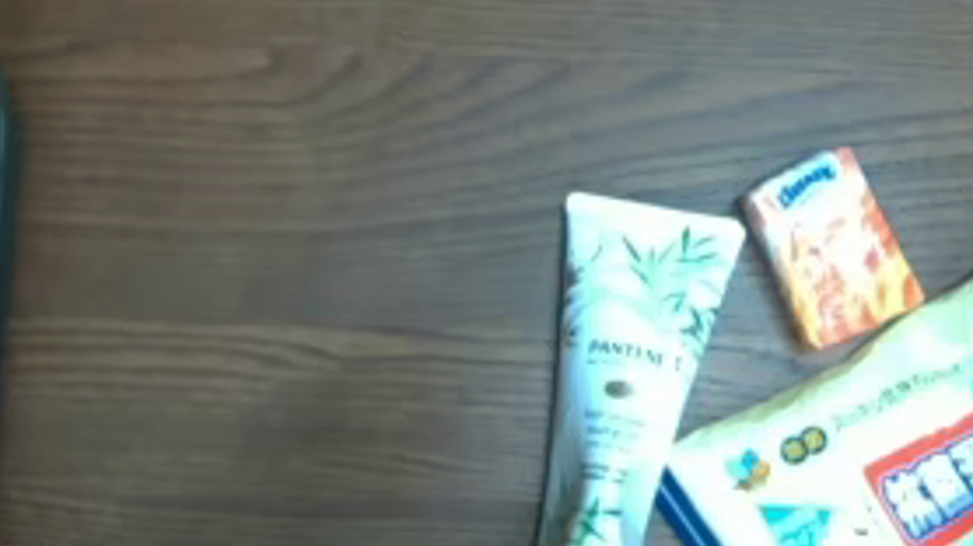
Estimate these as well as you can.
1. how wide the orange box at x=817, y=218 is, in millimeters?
That'd be about 52 millimeters.
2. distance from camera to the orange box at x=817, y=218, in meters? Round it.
0.48 meters from the camera.
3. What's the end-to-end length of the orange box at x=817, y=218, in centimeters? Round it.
I make the orange box at x=817, y=218 about 8 centimeters.
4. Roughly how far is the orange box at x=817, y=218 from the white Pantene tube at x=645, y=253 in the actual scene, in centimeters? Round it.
About 7 centimeters.
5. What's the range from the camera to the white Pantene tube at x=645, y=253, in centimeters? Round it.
It's roughly 48 centimeters from the lens.
